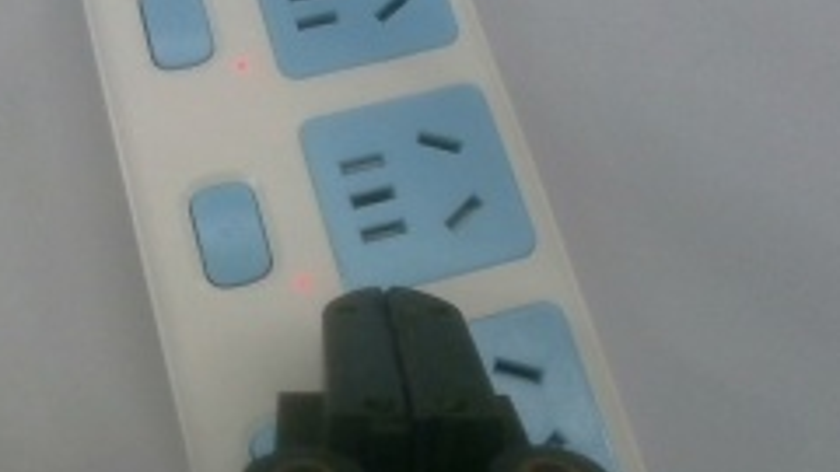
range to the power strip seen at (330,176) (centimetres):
13
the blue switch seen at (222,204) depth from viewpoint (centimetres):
13
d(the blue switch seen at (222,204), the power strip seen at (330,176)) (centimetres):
2
